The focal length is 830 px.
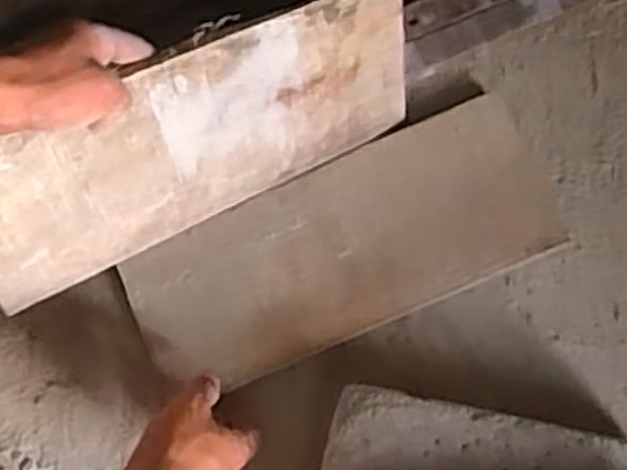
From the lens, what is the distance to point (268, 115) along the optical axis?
0.628 meters

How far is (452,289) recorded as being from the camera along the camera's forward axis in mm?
681

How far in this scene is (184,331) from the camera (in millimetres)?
678

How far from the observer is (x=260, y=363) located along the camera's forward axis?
2.205ft

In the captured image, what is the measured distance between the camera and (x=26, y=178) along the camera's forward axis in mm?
549

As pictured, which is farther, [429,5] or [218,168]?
[429,5]

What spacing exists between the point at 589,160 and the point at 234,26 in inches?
13.21

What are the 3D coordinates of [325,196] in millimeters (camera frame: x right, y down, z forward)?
(10, -32, 699)

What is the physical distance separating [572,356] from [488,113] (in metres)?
0.216

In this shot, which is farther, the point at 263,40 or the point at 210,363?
the point at 210,363

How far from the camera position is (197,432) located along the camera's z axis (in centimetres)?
55.2

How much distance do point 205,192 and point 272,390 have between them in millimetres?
173

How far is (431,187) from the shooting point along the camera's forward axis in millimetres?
700

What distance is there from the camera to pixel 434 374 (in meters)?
0.687

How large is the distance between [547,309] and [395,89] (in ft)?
0.732

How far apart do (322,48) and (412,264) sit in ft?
0.625

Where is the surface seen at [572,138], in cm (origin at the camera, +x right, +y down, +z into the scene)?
(22.6, -8.4, 72.3)

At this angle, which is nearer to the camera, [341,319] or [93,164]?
[93,164]

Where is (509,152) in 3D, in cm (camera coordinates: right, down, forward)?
(16.7, -7.0, 70.5)

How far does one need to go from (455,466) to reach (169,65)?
0.347m

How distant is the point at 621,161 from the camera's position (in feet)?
2.352
